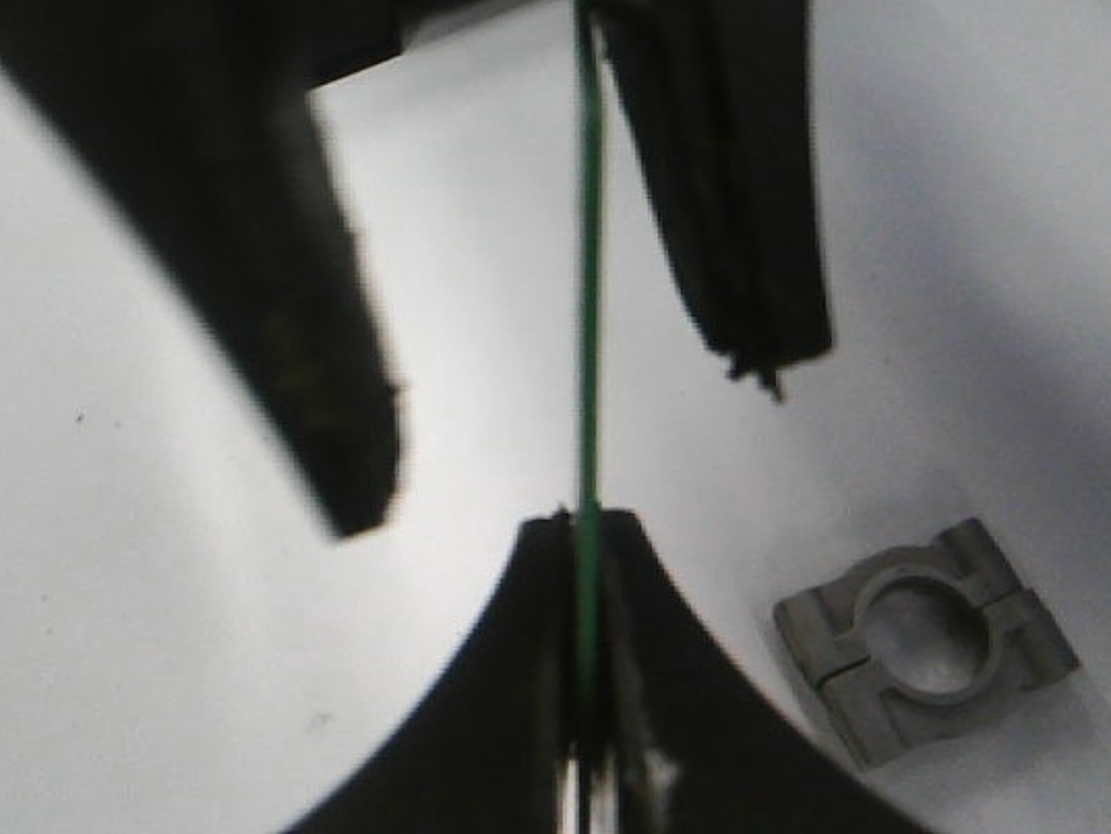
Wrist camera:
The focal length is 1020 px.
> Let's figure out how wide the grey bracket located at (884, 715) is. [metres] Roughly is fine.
~0.05 m
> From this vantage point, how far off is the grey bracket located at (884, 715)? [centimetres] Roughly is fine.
~22 cm
